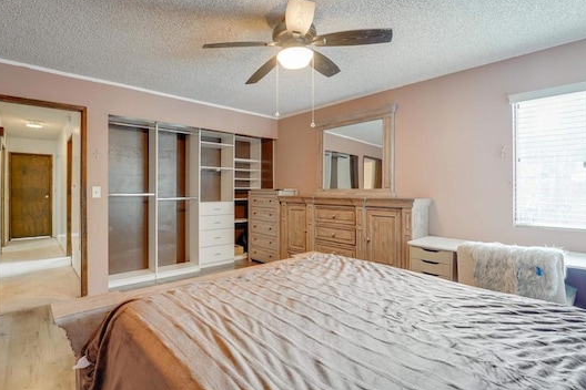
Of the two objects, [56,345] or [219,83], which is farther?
[219,83]

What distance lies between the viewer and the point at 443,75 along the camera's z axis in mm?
3292

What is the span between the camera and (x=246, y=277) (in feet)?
5.71

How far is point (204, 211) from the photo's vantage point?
4319 millimetres

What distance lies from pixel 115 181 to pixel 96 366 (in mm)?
3136

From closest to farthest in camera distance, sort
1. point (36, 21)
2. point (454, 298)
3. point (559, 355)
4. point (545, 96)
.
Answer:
point (559, 355), point (454, 298), point (36, 21), point (545, 96)

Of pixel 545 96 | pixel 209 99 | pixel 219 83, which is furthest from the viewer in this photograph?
pixel 209 99

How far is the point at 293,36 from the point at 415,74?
1.88 m

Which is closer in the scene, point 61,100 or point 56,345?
point 56,345

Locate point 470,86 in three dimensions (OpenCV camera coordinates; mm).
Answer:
(1719, -1067, 3126)

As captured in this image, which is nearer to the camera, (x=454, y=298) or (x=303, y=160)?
(x=454, y=298)

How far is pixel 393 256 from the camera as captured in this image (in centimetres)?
326

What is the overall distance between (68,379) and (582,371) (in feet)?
8.32

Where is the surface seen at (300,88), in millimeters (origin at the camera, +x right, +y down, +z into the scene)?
(70, -1276, 3621)

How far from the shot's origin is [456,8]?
6.80ft

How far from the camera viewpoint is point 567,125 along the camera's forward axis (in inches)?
105

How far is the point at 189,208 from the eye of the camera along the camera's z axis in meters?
4.47

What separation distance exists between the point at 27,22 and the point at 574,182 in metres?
4.37

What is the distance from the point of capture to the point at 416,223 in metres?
3.22

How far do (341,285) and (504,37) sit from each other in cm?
237

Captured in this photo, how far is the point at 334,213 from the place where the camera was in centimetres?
383

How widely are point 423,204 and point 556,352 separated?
7.79 feet

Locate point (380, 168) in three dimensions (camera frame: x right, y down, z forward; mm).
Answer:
(1032, -321, 3790)
